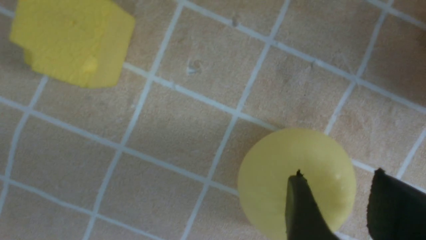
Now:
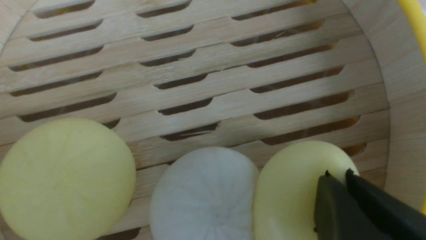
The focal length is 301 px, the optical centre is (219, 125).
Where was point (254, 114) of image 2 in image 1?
out of view
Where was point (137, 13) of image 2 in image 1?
out of view
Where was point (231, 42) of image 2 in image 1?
out of view
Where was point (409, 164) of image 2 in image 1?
out of view
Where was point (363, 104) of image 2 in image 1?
out of view
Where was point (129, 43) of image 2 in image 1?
out of view
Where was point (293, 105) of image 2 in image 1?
out of view
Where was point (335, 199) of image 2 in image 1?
on the gripper
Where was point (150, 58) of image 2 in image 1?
out of view
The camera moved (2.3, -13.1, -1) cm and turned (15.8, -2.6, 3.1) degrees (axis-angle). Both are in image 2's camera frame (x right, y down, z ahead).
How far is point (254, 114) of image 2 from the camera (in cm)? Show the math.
Same point in image 1: out of view, so can't triangulate
Depth ≈ 15.8 cm
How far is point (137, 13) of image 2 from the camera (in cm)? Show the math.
Same point in image 1: out of view, so can't triangulate
Depth ≈ 16.9 cm
